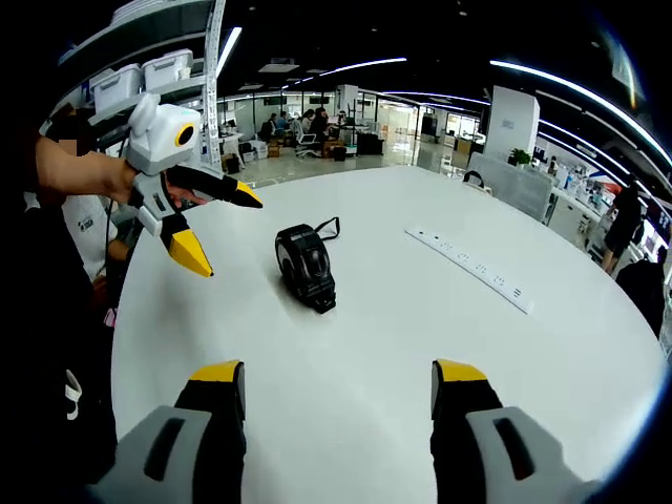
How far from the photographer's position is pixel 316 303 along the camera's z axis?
26.6cm

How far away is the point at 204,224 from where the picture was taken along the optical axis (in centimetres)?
46.0

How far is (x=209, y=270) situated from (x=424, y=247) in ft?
1.173

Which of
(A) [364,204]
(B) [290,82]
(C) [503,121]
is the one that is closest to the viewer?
(A) [364,204]

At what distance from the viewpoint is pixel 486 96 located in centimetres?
347.0

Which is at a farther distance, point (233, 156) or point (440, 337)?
point (233, 156)

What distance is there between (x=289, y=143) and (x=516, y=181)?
17.690 ft

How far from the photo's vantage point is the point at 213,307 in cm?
26.4

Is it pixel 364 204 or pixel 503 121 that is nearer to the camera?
pixel 364 204

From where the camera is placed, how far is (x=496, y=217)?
55.3 centimetres

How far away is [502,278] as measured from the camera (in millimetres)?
325

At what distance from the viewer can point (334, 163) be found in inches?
156.06

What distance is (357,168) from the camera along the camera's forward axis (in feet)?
12.010

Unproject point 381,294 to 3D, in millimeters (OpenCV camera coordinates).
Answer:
(57, 49, 298)

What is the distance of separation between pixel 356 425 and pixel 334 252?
0.271 meters

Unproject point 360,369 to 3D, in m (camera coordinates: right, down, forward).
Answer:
(0.021, 0.114, 0.209)

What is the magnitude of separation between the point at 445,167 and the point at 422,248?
4835 millimetres
